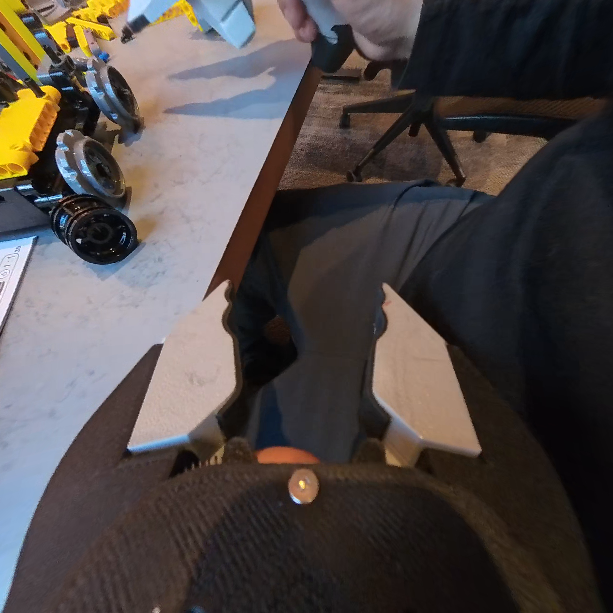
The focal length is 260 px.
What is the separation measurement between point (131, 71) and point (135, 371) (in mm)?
305

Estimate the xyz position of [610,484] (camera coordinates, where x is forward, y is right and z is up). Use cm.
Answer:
(8.3, 9.8, -5.7)

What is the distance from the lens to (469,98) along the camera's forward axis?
0.258m

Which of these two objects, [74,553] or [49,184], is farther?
[49,184]

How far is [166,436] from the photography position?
0.062 meters

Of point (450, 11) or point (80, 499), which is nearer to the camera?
point (80, 499)

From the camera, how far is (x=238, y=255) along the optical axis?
156 mm

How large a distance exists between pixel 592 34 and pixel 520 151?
1286mm

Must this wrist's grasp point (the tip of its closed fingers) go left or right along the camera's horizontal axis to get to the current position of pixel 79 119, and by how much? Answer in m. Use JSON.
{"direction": "left", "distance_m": 0.146}

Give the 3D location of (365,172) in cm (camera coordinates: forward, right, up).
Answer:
(110.7, 25.2, 57.7)

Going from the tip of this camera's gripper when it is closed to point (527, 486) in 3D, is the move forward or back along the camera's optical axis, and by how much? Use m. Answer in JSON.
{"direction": "back", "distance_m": 0.099}

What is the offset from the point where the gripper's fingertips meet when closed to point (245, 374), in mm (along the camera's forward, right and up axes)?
(475, -148, -181)

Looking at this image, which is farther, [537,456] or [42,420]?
[42,420]

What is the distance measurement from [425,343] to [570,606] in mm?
60

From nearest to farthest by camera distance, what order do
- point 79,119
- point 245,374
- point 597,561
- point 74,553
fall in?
point 74,553 → point 597,561 → point 79,119 → point 245,374

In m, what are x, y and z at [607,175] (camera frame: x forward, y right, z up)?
(0.111, 0.130, 0.056)

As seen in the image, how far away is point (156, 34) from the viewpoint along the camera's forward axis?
0.880ft

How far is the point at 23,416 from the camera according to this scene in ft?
0.368

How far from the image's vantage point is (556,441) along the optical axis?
0.319 feet

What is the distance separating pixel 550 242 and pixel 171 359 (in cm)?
16.5

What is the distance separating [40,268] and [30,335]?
0.138ft

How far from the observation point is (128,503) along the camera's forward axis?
5.0 centimetres

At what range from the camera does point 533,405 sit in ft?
0.347

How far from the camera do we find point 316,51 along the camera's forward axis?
218mm

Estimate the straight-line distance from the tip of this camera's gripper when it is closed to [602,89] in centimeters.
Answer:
27.9

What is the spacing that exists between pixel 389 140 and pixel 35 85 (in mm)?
1114

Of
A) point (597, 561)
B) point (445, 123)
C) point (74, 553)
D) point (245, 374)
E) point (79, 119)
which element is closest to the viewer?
point (74, 553)
